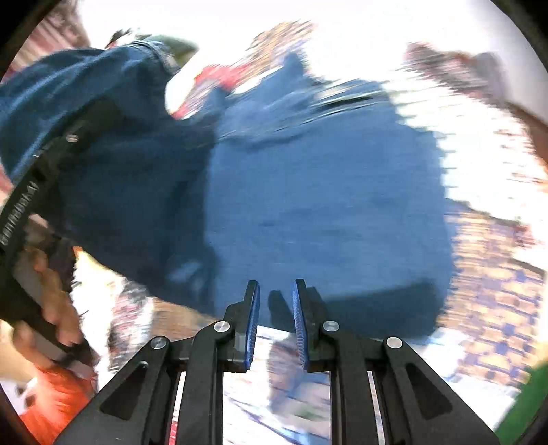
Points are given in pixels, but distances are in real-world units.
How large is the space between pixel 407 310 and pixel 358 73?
29.4cm

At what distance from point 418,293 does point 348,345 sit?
9.3 cm

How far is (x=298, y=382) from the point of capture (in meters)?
0.135

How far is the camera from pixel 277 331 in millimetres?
162

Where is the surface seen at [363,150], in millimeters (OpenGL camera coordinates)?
(78, 72, -166)

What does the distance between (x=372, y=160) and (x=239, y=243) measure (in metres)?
0.144

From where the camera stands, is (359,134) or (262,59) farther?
(262,59)

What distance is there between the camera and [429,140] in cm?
15.7

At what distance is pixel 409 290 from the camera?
12.1cm

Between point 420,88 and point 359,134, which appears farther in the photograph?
point 420,88

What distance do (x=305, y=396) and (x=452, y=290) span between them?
0.456 feet

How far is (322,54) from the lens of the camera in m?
0.320

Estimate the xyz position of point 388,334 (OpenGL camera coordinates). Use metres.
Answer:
(0.078, -0.071, -0.117)

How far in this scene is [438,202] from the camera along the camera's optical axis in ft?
0.443

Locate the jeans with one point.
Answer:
[325,212]

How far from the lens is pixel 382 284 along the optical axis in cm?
13.0

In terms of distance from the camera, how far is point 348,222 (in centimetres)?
15.5

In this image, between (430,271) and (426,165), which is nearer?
(430,271)
